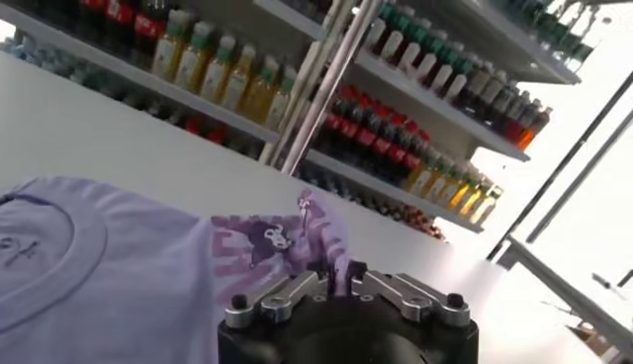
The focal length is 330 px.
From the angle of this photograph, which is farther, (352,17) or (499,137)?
(499,137)

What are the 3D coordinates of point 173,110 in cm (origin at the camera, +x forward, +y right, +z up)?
(116.4, -51.3, 27.5)

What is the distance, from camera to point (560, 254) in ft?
7.316

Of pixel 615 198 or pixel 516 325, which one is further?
pixel 615 198

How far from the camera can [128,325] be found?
0.205m

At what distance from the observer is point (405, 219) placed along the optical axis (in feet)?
4.746

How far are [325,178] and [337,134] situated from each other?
27.1 centimetres

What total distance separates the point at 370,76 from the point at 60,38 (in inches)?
41.25

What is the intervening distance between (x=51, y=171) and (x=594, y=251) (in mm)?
2770

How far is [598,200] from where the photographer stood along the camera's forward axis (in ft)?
6.914

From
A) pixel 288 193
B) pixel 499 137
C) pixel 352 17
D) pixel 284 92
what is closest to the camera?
pixel 288 193

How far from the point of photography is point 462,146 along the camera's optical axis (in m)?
1.657

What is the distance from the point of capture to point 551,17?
3.844 ft

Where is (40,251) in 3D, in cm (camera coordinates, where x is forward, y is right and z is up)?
(21.9, -18.7, -4.4)

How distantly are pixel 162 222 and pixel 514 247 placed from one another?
1303 mm

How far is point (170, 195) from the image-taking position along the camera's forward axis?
349mm

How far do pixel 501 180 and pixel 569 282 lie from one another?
506 millimetres

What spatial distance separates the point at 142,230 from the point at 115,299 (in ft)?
0.260

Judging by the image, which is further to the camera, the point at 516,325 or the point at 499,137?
the point at 499,137

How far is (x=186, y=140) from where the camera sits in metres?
0.489

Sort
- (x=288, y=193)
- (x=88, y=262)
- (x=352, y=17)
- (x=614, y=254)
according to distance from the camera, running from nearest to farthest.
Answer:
(x=88, y=262) → (x=288, y=193) → (x=352, y=17) → (x=614, y=254)

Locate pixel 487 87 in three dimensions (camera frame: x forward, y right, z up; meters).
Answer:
(1.200, 0.631, 0.368)

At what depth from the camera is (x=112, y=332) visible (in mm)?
197
